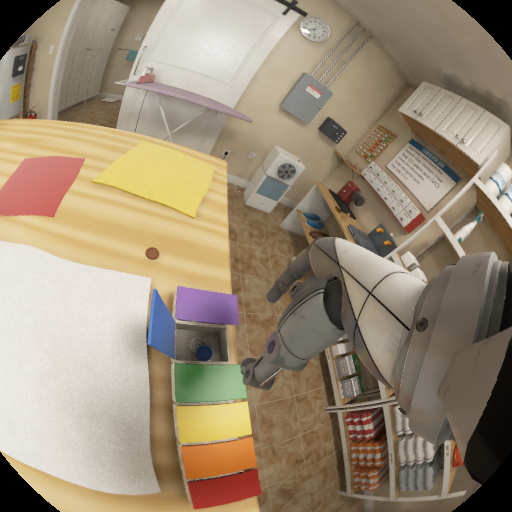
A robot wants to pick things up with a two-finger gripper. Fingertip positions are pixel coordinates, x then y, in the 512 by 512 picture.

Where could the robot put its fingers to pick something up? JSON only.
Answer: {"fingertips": [[159, 364], [164, 294]]}

